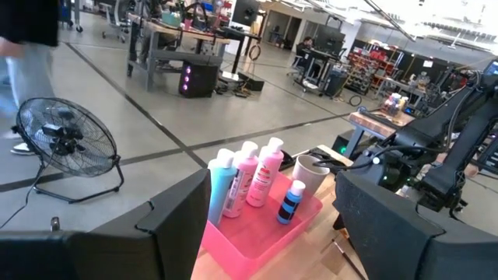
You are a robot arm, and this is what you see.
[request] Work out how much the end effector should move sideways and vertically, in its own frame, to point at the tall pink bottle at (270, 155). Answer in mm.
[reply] right: 29 mm, down: 147 mm
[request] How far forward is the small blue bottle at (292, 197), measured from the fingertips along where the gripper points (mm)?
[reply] 355 mm
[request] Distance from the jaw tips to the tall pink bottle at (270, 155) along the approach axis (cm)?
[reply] 38.3 cm
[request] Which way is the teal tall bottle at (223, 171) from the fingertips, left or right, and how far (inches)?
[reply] left: 2.2 in
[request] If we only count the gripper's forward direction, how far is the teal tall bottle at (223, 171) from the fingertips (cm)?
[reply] 27.7 cm
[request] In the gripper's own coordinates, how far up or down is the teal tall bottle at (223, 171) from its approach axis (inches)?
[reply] down: 5.2 in
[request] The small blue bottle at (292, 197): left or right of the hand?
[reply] right
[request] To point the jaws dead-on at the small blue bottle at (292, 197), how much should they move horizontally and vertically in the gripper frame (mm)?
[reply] right: 76 mm, down: 231 mm
